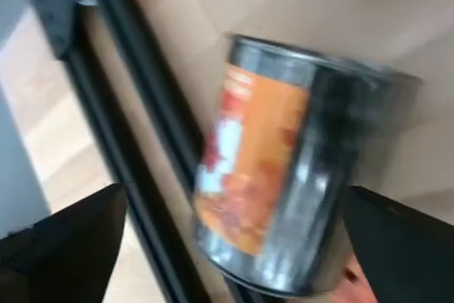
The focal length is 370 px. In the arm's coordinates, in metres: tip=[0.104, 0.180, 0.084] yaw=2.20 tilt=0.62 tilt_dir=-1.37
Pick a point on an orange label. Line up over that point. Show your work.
Orange label: at (282, 166)
Going straight down, the gripper lands at: (267, 184)
Offset right in the image ≈ 0.005 m
Offset up in the image ≈ 0.006 m
Image right, in the arm's axes = (cos(yaw), sin(yaw)) = (cos(2.20), sin(2.20)) = (-0.589, 0.808)
Image up, in the arm's axes = (-sin(yaw), cos(yaw)) = (-0.808, -0.589)
Move = offset right * image right + offset up * image up = 0.005 * (-0.589, 0.808) + 0.006 * (-0.808, -0.589) = (-0.008, 0.001) m
Goal = tip + move = (0.104, 0.180) + (-0.008, 0.001) = (0.096, 0.181) m
Distance to move = sqrt((-0.008)^2 + 0.001^2) = 0.008 m
Already lined up (within 0.02 m)? 0.008 < 0.02, so yes
